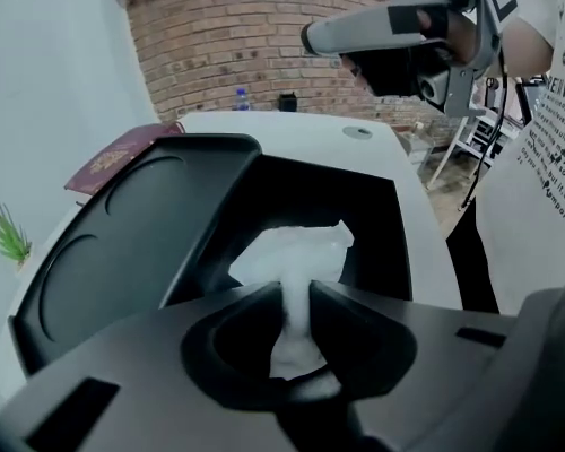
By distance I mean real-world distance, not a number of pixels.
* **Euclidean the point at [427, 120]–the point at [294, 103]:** 1645 mm
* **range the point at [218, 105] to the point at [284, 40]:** 560 mm
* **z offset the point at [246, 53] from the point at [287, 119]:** 253 mm
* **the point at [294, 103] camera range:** 882 mm
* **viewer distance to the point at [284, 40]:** 624 mm
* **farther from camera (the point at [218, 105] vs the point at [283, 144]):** the point at [218, 105]
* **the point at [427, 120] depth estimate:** 1279 mm
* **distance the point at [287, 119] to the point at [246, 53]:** 740 mm
